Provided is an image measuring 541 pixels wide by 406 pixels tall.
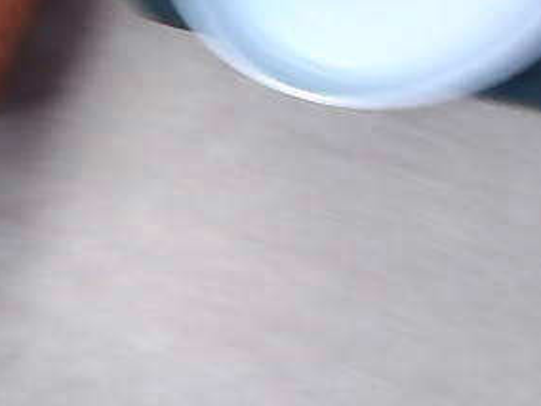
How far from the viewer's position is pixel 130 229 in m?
0.433

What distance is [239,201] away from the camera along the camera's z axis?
425 mm

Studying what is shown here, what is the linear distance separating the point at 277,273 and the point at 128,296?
0.077 metres

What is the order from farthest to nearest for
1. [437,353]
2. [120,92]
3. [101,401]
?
[120,92], [101,401], [437,353]

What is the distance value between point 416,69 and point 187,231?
0.430ft

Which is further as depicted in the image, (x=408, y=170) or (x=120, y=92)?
(x=120, y=92)

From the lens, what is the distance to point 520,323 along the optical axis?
381 mm

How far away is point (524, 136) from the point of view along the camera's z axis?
1.323 feet

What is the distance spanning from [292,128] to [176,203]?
2.67 inches

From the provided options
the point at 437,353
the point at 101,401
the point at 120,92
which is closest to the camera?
the point at 437,353

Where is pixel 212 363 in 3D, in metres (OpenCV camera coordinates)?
(-0.028, 0.077, 0.407)

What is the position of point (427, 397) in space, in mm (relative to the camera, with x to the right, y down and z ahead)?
(69, 86, 381)

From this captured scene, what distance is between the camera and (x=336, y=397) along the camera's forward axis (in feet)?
1.278

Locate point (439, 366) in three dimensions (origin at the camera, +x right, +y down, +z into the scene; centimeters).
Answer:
(7.5, 7.3, 38.4)

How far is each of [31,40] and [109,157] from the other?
0.276 ft

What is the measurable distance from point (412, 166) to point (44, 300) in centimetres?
19.5

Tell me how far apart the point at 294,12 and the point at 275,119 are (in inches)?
2.03

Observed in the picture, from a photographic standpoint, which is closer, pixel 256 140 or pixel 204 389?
pixel 204 389

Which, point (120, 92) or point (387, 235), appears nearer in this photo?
point (387, 235)

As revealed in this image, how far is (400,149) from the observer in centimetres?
41.4

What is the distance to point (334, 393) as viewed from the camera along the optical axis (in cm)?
39.0

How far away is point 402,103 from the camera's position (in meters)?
0.420

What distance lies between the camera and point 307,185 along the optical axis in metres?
0.419
